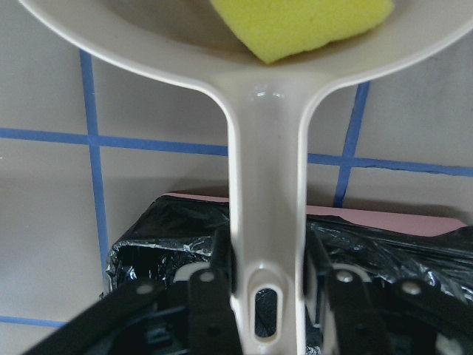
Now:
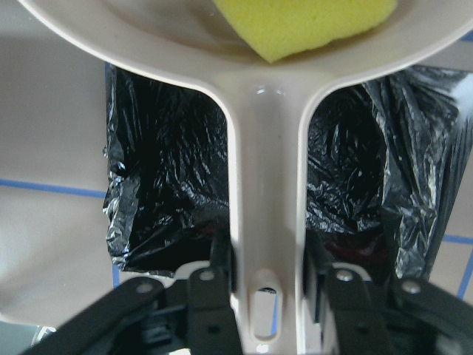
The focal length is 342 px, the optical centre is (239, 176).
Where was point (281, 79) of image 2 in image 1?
moved
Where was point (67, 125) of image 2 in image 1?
[44, 254]
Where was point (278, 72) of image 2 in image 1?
moved
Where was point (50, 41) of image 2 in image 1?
[14, 163]
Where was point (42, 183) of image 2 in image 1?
[20, 315]
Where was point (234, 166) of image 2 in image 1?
moved
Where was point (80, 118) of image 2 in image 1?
[60, 247]
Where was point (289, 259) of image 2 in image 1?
moved
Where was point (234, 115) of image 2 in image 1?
moved
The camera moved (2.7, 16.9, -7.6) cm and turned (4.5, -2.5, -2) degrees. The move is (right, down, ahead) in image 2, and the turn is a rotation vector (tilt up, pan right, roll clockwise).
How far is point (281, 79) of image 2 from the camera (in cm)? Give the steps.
Match in image 1: it moved, so can't triangulate
Depth: about 13.9 cm
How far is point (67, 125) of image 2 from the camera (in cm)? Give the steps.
Match in image 1: (44, 254)
Lens distortion: small
Without the rotation = (44, 254) rotated by (-4.5, 2.5, 2) degrees = (57, 274)
Disparity in y = 274 - 125 = 149 px
Pixels from centre = 274 - 176 = 98 px
Depth = (focal length * move down - pixels from centre * move ahead) / disparity = (342 * 16.9 - 98 * (-7.6)) / 149 = (5779.8 - (-744.8)) / 149 = 6524.6 / 149 = 43.8 cm
